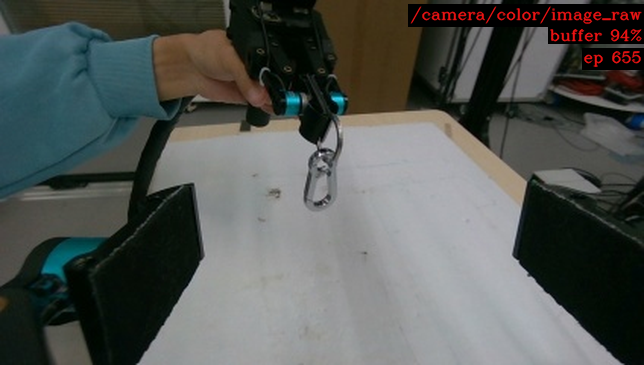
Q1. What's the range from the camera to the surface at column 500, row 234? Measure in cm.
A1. From the viewpoint of this photo, the surface at column 500, row 234 is 41.6 centimetres away.

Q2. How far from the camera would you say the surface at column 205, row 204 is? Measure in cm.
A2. Seen from the camera, the surface at column 205, row 204 lies at a depth of 44.6 centimetres.

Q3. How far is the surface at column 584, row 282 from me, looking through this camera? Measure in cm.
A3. The camera is separated from the surface at column 584, row 282 by 7.4 centimetres.

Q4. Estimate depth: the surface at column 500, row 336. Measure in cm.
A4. The surface at column 500, row 336 is at a depth of 30.7 centimetres.

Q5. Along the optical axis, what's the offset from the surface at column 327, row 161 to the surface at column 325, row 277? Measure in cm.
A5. Taking the surface at column 327, row 161 as the reference, the surface at column 325, row 277 is farther away by 15.8 centimetres.

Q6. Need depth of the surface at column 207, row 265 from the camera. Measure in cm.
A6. The distance between the camera and the surface at column 207, row 265 comes out to 36.4 centimetres.

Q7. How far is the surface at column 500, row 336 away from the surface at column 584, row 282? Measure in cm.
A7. In the real scene, the surface at column 500, row 336 and the surface at column 584, row 282 are separated by 28.5 centimetres, point to point.

